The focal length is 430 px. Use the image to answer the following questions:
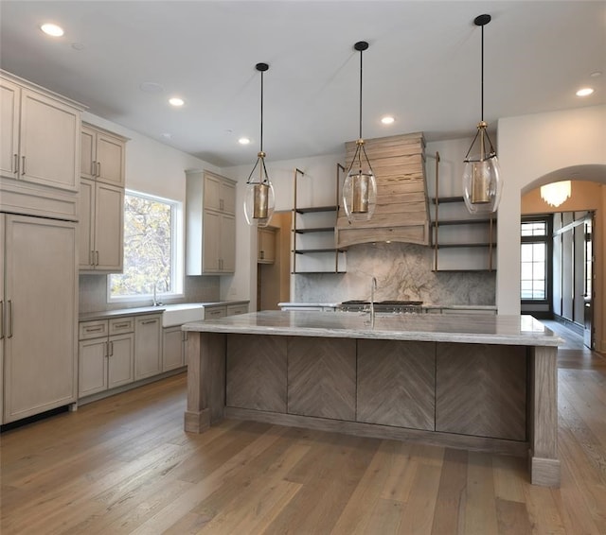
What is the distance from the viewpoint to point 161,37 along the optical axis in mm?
3297

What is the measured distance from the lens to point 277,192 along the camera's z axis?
684cm

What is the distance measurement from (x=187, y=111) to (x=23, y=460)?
3577mm

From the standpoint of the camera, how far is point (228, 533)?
1.97 metres

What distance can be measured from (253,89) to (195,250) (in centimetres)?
262

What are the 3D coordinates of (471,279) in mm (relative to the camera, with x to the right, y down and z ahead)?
(2216, 156, 5688)

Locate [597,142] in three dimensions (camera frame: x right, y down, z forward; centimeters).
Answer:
(318, -136, 467)

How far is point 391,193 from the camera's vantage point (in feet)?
18.1

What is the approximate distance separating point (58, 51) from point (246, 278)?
159 inches

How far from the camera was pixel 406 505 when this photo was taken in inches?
87.8

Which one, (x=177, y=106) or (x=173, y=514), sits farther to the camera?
(x=177, y=106)

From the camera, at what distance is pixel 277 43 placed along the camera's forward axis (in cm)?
338

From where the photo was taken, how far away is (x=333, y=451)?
9.55 ft

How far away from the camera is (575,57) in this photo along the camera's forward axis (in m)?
3.60

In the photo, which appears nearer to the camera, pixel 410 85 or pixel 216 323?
pixel 216 323

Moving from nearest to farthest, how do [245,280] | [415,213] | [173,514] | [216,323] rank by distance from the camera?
[173,514] → [216,323] → [415,213] → [245,280]

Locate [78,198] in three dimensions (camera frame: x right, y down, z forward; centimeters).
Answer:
(-200, -62, 384)

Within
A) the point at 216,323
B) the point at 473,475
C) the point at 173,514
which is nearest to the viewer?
the point at 173,514

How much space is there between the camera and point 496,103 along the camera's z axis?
4562 millimetres

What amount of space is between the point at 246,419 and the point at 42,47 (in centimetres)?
339

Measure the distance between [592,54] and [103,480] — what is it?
4751 mm

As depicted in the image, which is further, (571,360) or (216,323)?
(571,360)

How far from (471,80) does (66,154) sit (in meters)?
3.68
